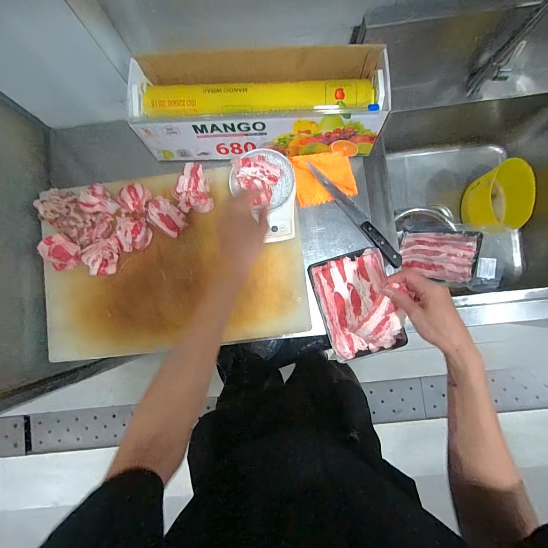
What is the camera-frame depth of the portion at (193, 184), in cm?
62.0
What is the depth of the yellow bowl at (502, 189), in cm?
86.1
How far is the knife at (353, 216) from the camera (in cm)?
63.7
